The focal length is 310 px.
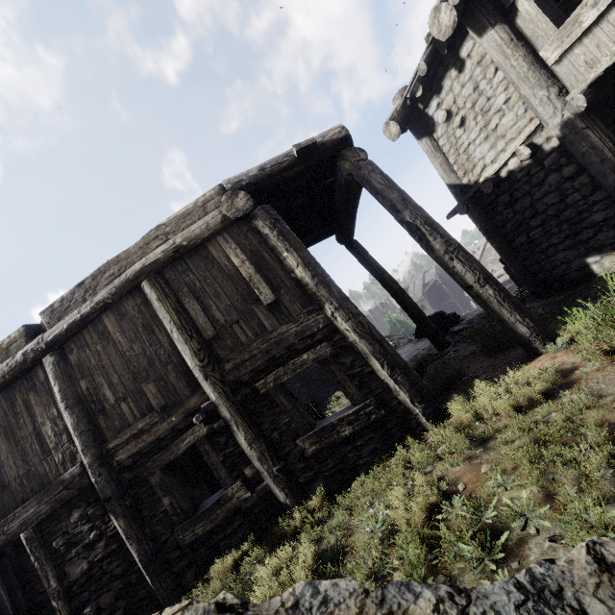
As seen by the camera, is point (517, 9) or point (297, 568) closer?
point (297, 568)

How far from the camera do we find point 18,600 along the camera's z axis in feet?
34.4

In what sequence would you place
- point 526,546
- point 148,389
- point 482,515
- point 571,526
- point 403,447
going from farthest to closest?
1. point 148,389
2. point 403,447
3. point 482,515
4. point 526,546
5. point 571,526

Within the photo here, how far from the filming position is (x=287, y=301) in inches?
208

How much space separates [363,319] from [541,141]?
5.08 meters

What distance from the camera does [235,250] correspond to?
216 inches

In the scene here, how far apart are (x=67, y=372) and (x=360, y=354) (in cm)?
532

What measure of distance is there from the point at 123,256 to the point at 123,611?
5921 mm

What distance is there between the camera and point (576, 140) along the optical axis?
17.8 ft

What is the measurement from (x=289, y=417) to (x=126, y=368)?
3.08 metres

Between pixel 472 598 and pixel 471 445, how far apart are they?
10.3ft

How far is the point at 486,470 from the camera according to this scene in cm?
300

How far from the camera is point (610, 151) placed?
17.0ft

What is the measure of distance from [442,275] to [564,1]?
4465 centimetres

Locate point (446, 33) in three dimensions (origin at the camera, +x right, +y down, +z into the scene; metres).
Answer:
(2.65, -5.23, 5.86)

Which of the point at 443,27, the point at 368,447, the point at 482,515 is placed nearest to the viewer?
the point at 482,515

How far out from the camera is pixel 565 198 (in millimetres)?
6109

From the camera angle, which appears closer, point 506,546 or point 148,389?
point 506,546

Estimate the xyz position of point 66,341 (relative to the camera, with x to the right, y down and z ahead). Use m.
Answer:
(-4.52, 0.64, 5.78)

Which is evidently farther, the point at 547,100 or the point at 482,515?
the point at 547,100

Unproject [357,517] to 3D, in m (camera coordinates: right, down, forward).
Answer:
(0.62, 2.57, 3.77)

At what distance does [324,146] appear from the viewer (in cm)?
554

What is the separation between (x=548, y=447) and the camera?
2877 mm
